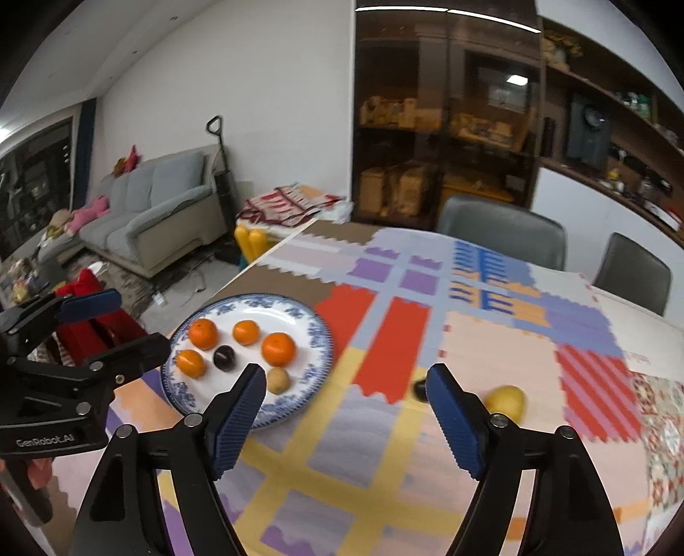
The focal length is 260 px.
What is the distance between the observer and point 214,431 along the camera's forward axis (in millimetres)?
66

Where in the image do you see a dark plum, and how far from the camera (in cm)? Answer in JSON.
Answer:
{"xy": [223, 357], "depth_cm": 26.9}

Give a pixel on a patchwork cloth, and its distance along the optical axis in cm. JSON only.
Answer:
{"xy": [385, 449], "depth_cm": 21.5}

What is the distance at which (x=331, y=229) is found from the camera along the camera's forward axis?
614mm

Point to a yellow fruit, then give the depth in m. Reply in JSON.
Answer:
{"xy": [505, 401], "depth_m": 0.206}

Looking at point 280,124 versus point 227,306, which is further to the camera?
point 280,124

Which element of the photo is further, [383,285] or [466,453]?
[383,285]

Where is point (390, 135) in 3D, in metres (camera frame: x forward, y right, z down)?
(1.105, 0.215, -0.775)

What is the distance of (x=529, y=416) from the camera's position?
22.7 cm

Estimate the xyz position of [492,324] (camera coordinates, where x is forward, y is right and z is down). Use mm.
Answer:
(356, 222, 45)

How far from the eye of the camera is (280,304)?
36.9 centimetres

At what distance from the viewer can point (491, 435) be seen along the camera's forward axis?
65mm

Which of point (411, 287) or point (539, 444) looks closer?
point (539, 444)

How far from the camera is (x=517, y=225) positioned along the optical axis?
0.55m

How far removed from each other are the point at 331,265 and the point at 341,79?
137.8 cm

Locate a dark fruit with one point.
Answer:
(420, 389)

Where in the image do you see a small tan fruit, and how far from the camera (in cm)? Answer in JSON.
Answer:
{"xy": [278, 380], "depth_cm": 25.2}

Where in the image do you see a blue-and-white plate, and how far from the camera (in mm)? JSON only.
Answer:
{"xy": [319, 342], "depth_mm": 311}

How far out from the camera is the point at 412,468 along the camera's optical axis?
0.652 ft

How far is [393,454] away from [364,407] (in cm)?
6.0

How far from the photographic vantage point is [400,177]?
120.1 cm

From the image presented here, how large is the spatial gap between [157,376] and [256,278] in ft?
0.78

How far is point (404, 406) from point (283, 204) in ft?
4.45
